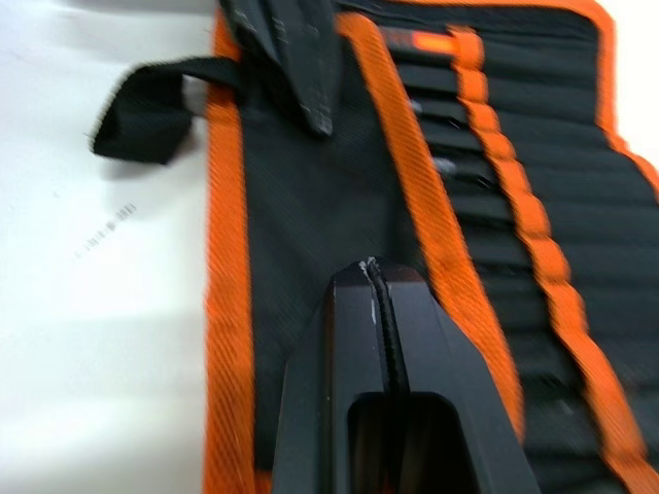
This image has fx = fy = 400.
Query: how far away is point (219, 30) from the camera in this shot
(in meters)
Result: 0.143 m
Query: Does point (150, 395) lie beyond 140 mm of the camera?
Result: nope
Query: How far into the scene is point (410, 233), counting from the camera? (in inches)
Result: 4.4 in
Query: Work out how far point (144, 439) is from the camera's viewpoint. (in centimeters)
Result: 8.0 cm
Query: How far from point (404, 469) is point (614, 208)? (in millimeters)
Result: 121 mm
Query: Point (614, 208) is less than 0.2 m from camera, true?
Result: yep
